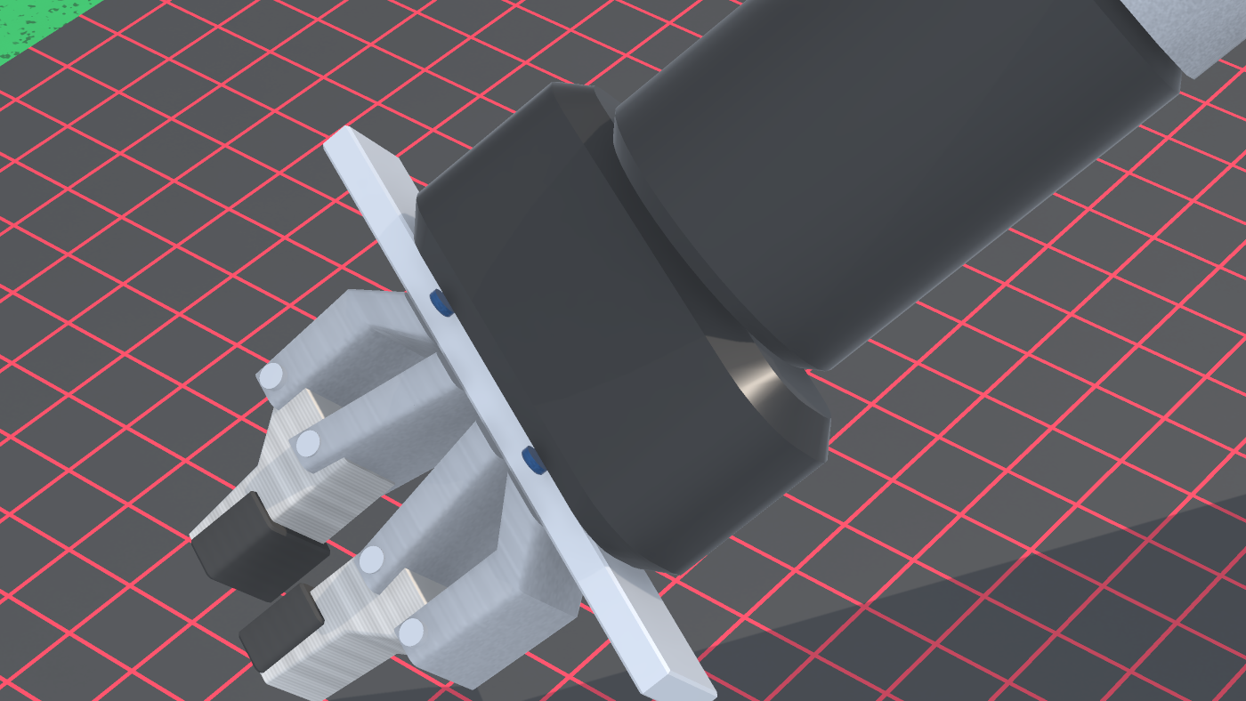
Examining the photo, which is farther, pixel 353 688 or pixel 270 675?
pixel 353 688

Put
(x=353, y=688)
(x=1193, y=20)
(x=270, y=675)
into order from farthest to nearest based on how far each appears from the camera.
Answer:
(x=353, y=688) > (x=270, y=675) > (x=1193, y=20)

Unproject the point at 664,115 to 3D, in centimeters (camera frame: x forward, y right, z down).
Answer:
(55.2, 0.6, -3.6)

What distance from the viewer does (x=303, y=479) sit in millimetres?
586

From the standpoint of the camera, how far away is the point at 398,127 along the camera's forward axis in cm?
86.3

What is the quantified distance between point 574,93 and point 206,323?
0.810 ft

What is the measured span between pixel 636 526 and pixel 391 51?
35.7 cm

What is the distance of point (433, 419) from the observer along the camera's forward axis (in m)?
0.581

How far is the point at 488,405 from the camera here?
1.878 ft

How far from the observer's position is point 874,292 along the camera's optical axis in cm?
55.1

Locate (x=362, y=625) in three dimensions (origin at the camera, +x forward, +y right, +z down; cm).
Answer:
(57.2, -4.2, 4.4)

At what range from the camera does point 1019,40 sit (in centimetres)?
53.3

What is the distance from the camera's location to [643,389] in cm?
55.1

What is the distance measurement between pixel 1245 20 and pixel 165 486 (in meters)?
0.305

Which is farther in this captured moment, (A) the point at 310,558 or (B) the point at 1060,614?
(B) the point at 1060,614

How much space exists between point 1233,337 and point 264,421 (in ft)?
0.714

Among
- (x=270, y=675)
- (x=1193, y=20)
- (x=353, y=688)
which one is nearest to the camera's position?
(x=1193, y=20)

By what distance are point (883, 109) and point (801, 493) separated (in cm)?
23.5

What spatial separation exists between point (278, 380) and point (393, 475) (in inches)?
0.99

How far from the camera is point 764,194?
1.777ft

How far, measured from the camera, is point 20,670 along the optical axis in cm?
72.2

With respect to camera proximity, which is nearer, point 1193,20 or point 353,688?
point 1193,20

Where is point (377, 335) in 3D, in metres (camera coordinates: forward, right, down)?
(0.590, -0.041, -0.002)
